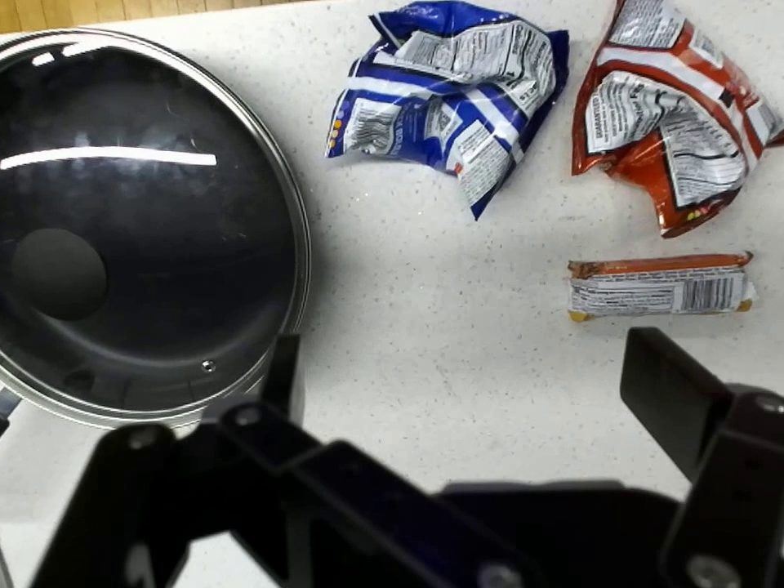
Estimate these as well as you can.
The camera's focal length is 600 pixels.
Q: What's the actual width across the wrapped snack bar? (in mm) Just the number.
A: 41
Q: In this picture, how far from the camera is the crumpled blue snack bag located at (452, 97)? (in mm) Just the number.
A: 381
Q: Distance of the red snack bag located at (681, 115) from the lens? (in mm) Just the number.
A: 362
